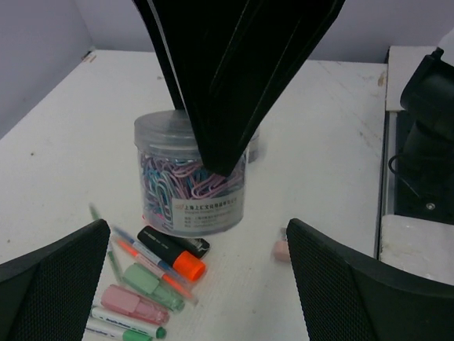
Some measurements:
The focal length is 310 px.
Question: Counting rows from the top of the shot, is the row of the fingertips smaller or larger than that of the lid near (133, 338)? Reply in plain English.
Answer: The row number is smaller for the fingertips.

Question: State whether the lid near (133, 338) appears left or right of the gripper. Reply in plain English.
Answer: To bring the tool in line with the lid near (133, 338), nudge it left.

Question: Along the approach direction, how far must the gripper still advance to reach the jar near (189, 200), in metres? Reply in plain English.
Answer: The jar near (189, 200) lies ahead of the gripper tips, along the gripper axis, by 0.011 metres.

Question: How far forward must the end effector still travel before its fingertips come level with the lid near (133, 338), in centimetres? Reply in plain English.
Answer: Projected onto the approach axis, the distance from the fingertips to the lid near (133, 338) comes to 2.1 centimetres.

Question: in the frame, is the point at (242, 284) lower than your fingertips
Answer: Yes.

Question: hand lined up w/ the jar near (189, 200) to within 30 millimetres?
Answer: yes

